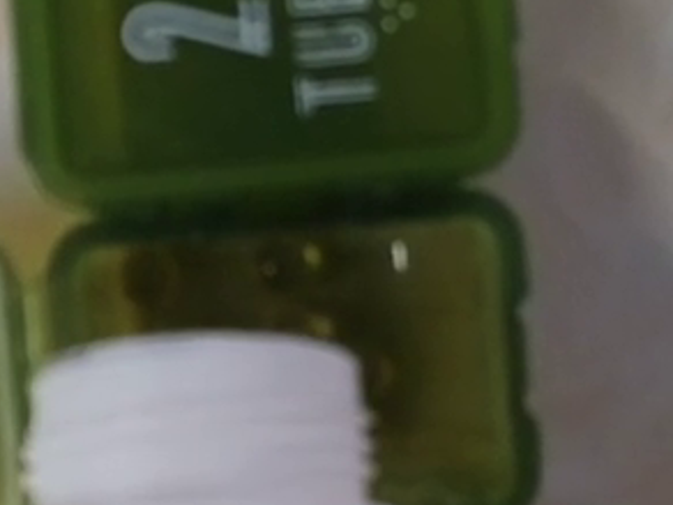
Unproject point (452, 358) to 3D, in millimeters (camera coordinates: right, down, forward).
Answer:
(10, 9, 97)

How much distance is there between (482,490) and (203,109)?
39mm

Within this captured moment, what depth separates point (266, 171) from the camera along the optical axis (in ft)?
0.303

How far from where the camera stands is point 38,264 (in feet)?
0.390

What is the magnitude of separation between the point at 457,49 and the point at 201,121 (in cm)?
2.1

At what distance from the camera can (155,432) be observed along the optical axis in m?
0.079

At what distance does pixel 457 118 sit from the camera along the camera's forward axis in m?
0.092

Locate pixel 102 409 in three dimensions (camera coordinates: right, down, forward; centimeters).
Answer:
(-1.6, 1.1, 8.0)

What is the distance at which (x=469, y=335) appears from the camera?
0.317 feet

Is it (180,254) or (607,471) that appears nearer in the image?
(180,254)

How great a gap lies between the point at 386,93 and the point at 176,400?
0.030 m

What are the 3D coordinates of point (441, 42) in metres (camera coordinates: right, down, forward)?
(0.008, -0.016, 0.092)

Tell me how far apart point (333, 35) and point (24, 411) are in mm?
42

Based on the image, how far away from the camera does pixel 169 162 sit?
0.092 metres

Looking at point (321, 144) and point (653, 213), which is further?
point (653, 213)

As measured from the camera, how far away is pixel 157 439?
78mm

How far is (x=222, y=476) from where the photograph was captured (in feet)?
0.255

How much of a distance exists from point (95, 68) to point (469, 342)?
1.48 inches

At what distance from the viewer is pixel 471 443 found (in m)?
0.098
